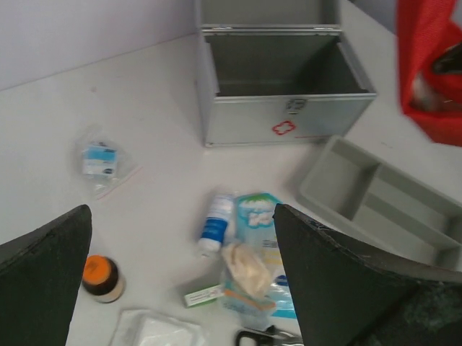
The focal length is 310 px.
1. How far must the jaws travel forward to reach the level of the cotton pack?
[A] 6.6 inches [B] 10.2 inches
A
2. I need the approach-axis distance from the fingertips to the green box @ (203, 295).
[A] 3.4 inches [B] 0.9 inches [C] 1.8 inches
C
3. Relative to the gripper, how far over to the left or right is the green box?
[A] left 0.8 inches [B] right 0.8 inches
B
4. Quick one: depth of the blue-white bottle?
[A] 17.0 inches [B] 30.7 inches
A
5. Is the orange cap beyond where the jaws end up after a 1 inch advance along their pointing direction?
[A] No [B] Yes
B
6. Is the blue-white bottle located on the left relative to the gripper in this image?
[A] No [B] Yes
A
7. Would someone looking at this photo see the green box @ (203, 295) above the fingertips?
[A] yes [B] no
B
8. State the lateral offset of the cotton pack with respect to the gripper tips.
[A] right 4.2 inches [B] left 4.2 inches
A
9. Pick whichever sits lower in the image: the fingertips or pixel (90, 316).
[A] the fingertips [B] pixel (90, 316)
B
